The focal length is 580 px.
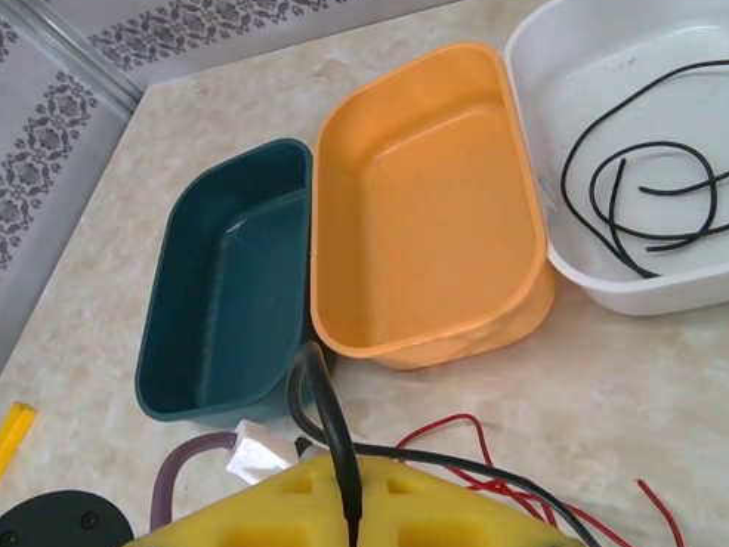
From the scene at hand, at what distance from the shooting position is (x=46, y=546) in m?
0.202

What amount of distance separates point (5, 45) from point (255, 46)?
33.6cm

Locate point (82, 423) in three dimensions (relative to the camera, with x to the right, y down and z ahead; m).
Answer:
(-0.285, 0.152, 0.574)

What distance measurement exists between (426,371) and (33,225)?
2.080ft

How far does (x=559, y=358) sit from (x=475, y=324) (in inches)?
2.97

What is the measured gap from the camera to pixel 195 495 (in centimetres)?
46.0

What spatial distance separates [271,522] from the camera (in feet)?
0.232

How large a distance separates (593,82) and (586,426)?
0.262 metres

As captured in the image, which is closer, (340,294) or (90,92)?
(340,294)

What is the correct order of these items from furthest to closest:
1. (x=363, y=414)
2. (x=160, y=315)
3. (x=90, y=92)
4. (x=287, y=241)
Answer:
1. (x=90, y=92)
2. (x=287, y=241)
3. (x=160, y=315)
4. (x=363, y=414)

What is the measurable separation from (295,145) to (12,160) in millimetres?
484

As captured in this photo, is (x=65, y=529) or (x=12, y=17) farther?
(x=12, y=17)

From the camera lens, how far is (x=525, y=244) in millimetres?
409

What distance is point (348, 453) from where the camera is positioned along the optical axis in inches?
3.18

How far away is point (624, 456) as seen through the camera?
0.326 m

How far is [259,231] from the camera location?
1.855 ft

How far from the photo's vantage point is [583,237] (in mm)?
394

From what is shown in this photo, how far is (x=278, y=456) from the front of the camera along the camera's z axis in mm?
258

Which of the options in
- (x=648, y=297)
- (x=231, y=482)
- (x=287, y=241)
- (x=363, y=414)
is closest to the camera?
(x=648, y=297)

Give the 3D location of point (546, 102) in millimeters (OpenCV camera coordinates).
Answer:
(141, -133, 456)

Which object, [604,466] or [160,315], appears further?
[160,315]

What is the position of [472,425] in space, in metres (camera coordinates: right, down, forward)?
(0.069, 0.097, 0.376)

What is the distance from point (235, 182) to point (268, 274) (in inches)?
3.83
